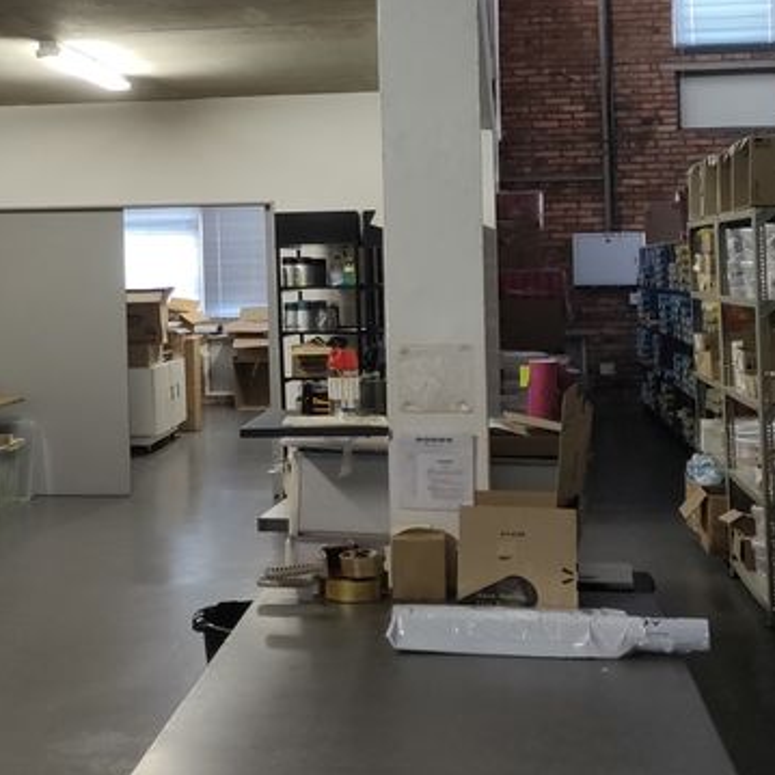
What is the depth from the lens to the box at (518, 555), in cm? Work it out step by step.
Edge pixels: (455, 550), (578, 550)
True size parallel to the image plane ~ 23.5 cm
Apparent size = 578 - 455 = 123 px
Focal length ~ 1350 px
Depth = focal length * true size / apparent size = 1350 * 23.5 / 123 = 257.9 cm
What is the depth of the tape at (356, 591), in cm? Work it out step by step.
Edge pixels: (322, 590), (383, 591)
True size parallel to the image plane ~ 12.0 cm
Apparent size = sqrt((383 - 322)**2 + (591 - 590)**2) = 61 px
Depth = focal length * true size / apparent size = 1350 * 12.0 / 61 = 265.6 cm
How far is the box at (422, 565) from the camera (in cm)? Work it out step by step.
Edge pixels: (422, 527), (422, 603)
True size parallel to the image plane ~ 14.9 cm
Apparent size = 603 - 527 = 76 px
Depth = focal length * true size / apparent size = 1350 * 14.9 / 76 = 264.7 cm
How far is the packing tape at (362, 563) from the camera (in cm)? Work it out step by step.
Edge pixels: (337, 563), (385, 563)
True size parallel to the image plane ~ 9.4 cm
Apparent size = 385 - 337 = 48 px
Depth = focal length * true size / apparent size = 1350 * 9.4 / 48 = 264.4 cm
